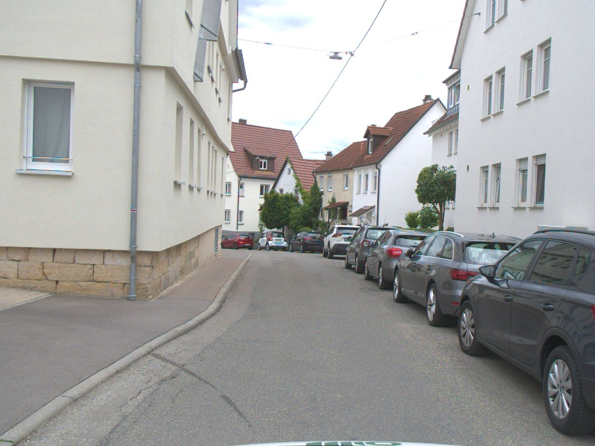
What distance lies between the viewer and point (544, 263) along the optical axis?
5.51 m

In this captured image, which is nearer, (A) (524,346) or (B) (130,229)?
(A) (524,346)

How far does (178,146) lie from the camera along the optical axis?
12.3 metres

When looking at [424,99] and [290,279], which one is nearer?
[290,279]

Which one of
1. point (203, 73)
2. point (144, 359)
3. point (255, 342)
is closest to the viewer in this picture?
point (144, 359)

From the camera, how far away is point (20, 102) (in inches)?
398

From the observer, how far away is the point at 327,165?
5175 cm

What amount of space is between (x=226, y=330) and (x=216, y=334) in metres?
0.38

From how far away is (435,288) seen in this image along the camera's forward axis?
9.21 m

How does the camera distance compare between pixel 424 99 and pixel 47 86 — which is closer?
pixel 47 86

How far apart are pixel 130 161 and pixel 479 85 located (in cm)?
1390

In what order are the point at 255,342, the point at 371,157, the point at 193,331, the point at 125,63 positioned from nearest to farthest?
1. the point at 255,342
2. the point at 193,331
3. the point at 125,63
4. the point at 371,157

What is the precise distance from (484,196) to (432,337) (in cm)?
1256

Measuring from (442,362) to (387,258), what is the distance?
7.34 meters

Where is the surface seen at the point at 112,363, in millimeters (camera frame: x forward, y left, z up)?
(6227, 1893, -1367)

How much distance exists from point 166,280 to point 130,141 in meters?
2.80

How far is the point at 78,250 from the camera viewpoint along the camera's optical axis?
1027 cm

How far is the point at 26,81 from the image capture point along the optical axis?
399 inches

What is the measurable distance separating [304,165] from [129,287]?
48504mm

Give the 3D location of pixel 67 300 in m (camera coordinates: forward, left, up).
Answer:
(9.94, 3.74, -1.19)

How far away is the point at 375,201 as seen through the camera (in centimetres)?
4102

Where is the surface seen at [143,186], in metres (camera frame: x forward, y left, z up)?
(10.19, 2.58, 0.58)

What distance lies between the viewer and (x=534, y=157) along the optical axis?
1552cm
